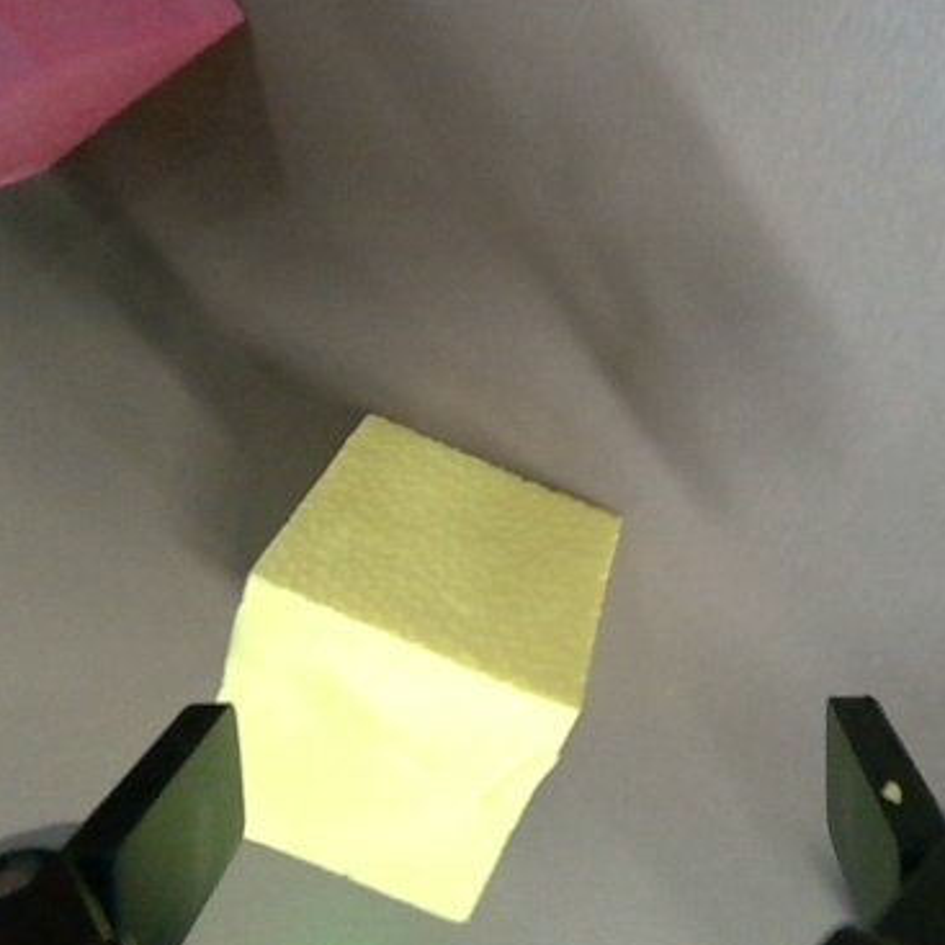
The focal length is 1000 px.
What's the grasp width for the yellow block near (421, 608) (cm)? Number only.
5.9
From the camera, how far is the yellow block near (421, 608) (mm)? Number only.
174
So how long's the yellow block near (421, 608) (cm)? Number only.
8.3
